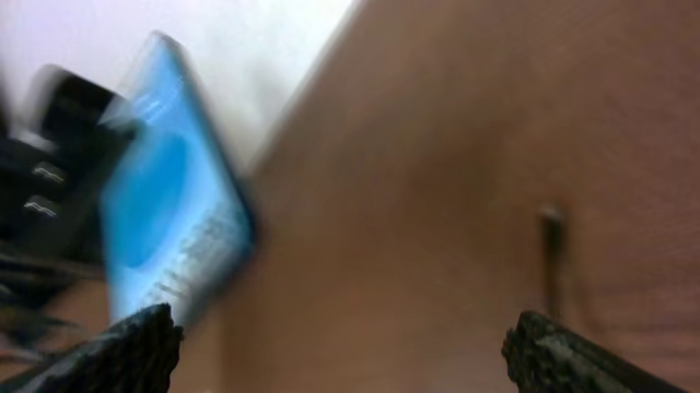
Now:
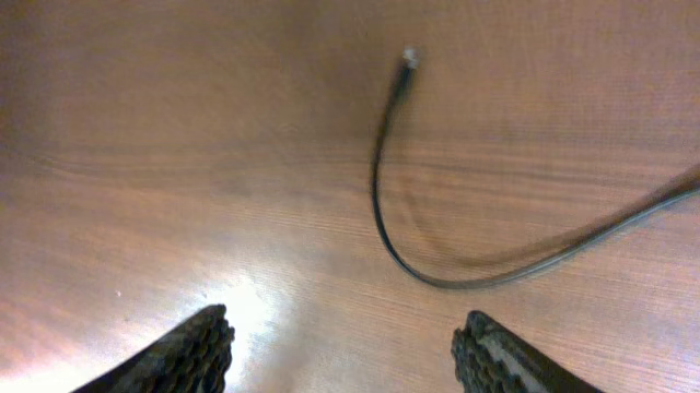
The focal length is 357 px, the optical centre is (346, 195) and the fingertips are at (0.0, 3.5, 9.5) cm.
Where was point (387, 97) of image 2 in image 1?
[542, 258]
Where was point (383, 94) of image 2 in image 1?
[539, 259]
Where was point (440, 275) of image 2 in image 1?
out of view
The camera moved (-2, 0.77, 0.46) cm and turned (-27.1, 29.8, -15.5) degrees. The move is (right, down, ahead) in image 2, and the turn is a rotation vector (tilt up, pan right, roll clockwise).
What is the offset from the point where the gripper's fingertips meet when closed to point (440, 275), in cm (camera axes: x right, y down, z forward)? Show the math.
In image 1: out of view, so can't triangulate
Depth: about 21.7 cm
Right of the camera = (x - centre x) * depth / focal length = (440 - 346) * 21.7 / 357 = 5.7 cm
Down from the camera = (y - centre y) * depth / focal length = (275 - 195) * 21.7 / 357 = 4.9 cm
From the fingertips = (right, down, depth) - fingertips = (5.7, 4.9, 21.7) - (0.0, 3.5, 9.5) = (5.7, 1.4, 12.2) cm
Between the fingers? no
